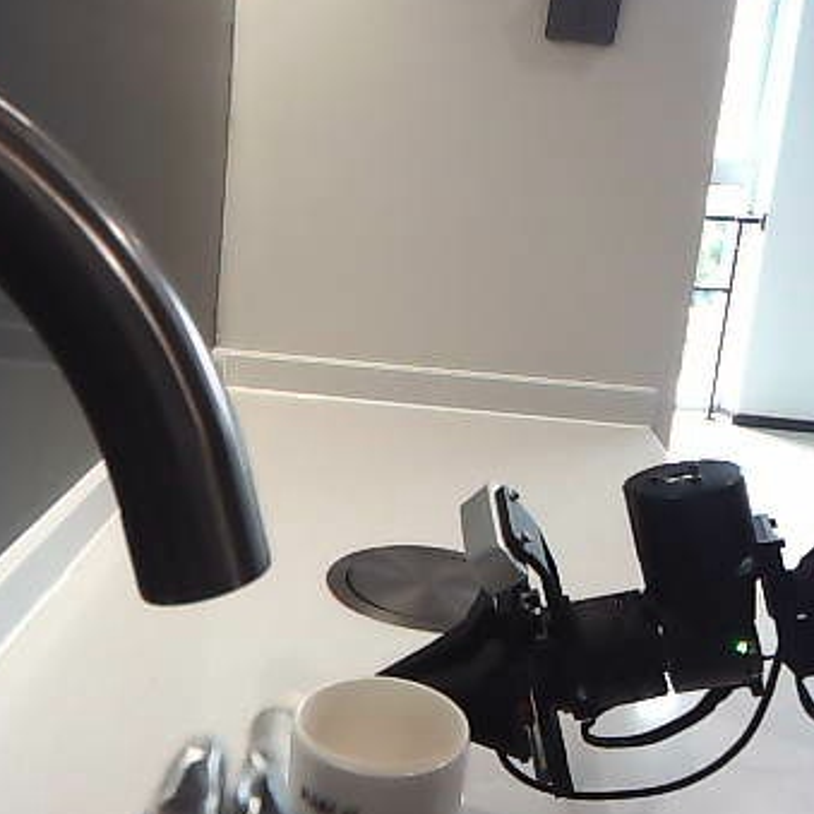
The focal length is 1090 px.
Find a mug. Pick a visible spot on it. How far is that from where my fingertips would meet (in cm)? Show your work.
Where the fingertips would meet: pixel (231, 790), depth ≈ 9.5 cm
Mug: pixel (378, 745), depth ≈ 52.4 cm
Ahead = object depth - fingertip depth = 52.4 - 9.5 = 42.9 cm
Right of the fingertips ≈ 2.9 cm
Down from the fingertips ≈ 15.0 cm
Total distance = sqrt(ahead^2 + right^2 + down^2) = sqrt(42.9^2 + 2.9^2 + 15.0^2) = 45.5 cm
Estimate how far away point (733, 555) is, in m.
0.55
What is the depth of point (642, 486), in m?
0.56
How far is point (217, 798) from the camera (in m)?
0.09
